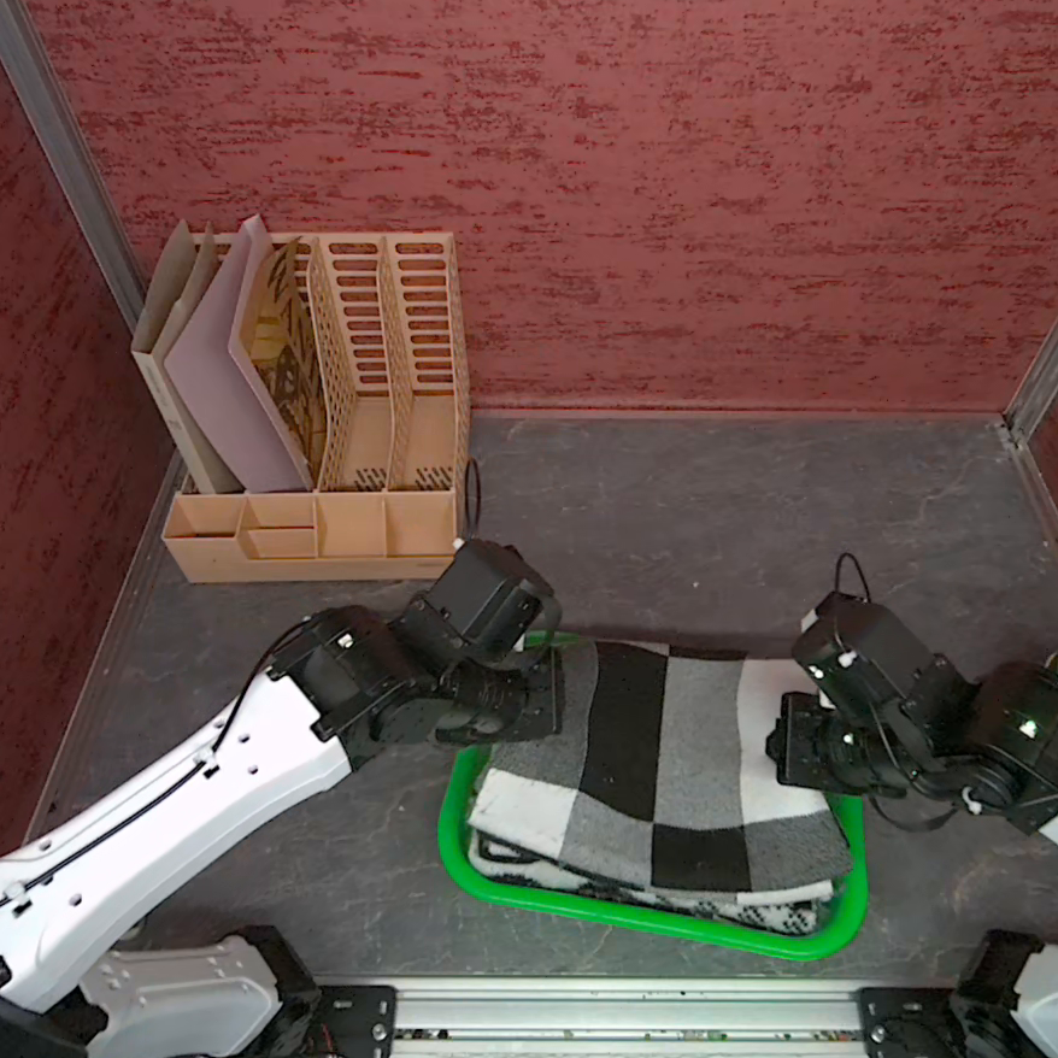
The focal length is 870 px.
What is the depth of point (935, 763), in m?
0.505
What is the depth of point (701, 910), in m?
0.752
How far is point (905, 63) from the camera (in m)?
0.887
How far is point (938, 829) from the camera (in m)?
0.583
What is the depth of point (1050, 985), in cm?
62.7
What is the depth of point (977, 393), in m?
1.238
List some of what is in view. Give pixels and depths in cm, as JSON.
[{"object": "lilac folder", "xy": [236, 427], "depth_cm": 97.0}, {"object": "brown patterned book", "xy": [281, 333], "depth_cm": 102.6}]
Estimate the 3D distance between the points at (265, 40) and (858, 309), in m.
0.758
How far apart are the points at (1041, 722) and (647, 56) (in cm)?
71.5
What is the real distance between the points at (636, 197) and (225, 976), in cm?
84.9
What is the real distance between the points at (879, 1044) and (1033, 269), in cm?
88.3
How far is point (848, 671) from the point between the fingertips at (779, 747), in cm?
21.6
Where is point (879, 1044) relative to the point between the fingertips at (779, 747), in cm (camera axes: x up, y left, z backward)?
-25.9, -9.0, -1.7
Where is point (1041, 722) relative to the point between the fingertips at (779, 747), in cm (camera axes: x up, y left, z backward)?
8.7, -8.3, 25.2
